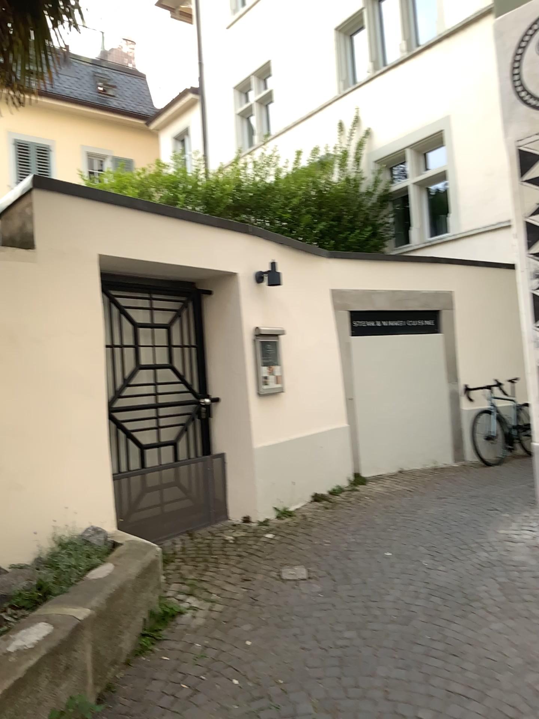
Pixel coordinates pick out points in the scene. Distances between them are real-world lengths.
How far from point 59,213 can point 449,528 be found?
3603mm

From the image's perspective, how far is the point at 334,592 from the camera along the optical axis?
3.59 m

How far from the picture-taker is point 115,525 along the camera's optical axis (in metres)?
3.94

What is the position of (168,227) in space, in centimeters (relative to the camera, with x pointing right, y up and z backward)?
(-76, 97, -449)

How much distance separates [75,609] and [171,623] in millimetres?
816

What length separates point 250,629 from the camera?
3.18 meters

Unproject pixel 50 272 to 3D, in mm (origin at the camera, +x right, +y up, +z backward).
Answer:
(-1349, 520, -3686)

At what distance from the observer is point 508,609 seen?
3270mm

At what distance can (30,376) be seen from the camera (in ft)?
11.7

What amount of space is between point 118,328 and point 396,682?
3.10 metres

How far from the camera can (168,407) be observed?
500cm

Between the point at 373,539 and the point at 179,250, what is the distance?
8.59ft

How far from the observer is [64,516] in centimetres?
362

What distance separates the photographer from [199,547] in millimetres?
4422

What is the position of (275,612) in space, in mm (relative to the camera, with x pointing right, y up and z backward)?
(25, -1425, -3365)

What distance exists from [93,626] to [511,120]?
474 cm

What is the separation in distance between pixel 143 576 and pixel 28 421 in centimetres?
113

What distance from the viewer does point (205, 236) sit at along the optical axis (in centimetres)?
482
